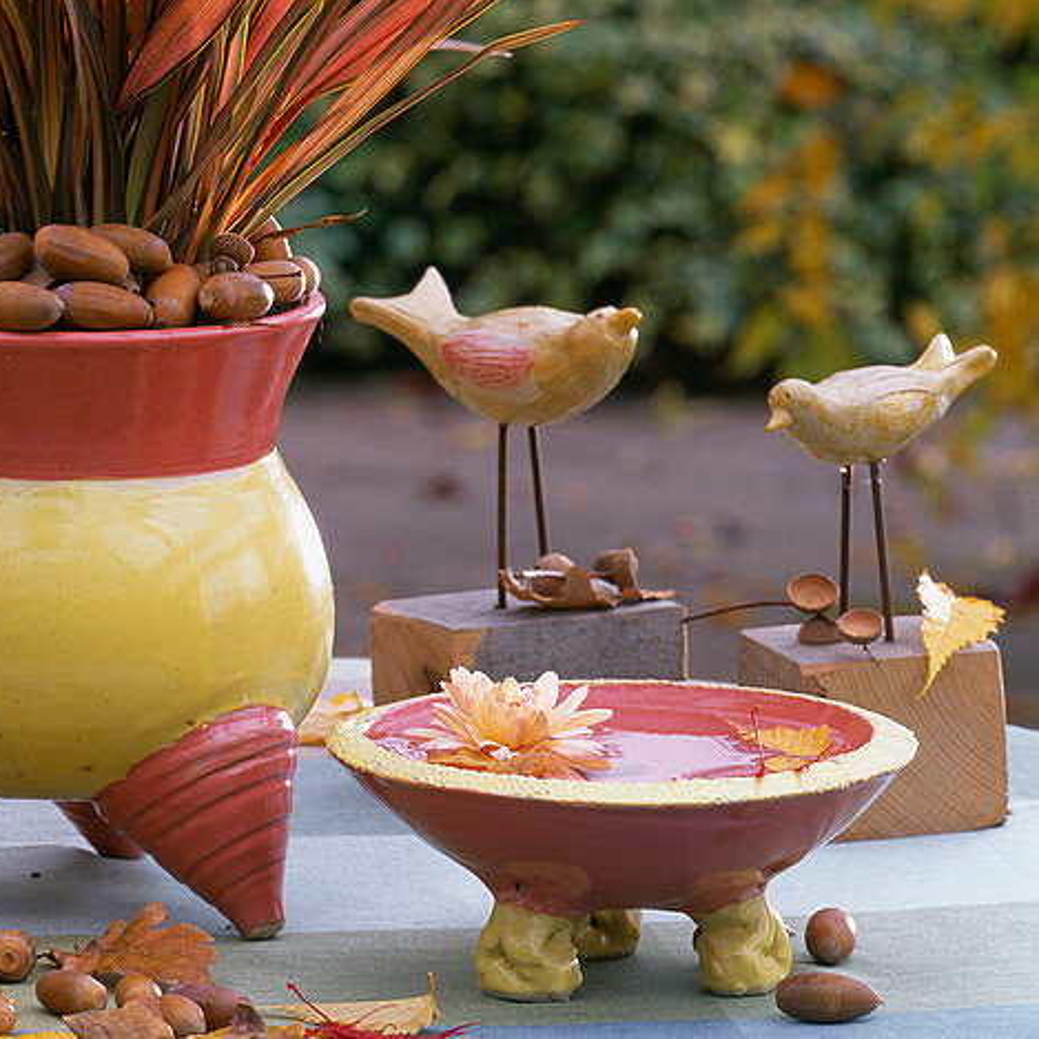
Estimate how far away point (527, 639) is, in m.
2.01
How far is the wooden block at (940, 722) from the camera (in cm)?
197.8
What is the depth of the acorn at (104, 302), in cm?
189.2
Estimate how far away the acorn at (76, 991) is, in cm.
182.0
